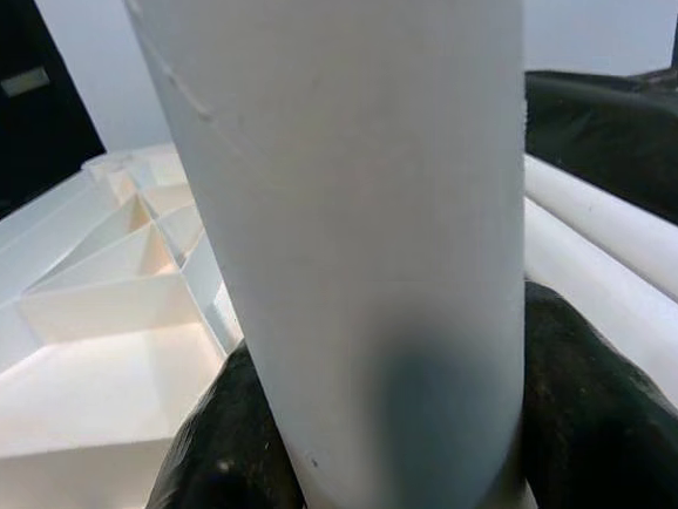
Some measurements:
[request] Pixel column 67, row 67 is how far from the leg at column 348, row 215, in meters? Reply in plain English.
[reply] The straight-line distance between the leg at column 348, row 215 and pixel column 67, row 67 is 0.685 m.
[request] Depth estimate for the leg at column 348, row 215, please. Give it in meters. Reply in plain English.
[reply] From the viewpoint of this photo, the leg at column 348, row 215 is 0.050 m away.
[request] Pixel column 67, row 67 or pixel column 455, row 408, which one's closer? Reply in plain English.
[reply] In the comparison between pixel column 455, row 408 and pixel column 67, row 67, the closer to the camera is pixel column 455, row 408.
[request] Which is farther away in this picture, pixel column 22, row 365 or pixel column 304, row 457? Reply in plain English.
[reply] Between pixel column 22, row 365 and pixel column 304, row 457, the greater distance from the camera belongs to pixel column 22, row 365.
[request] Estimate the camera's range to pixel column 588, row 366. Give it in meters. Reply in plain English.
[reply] Looking through the camera, pixel column 588, row 366 is about 0.060 m away.
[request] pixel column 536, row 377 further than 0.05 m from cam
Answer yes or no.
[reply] Yes
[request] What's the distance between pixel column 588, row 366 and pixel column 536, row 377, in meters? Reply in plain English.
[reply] A string stretched from pixel column 588, row 366 to pixel column 536, row 377 would measure 0.006 m.
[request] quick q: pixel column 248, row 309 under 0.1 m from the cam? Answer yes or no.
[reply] Yes
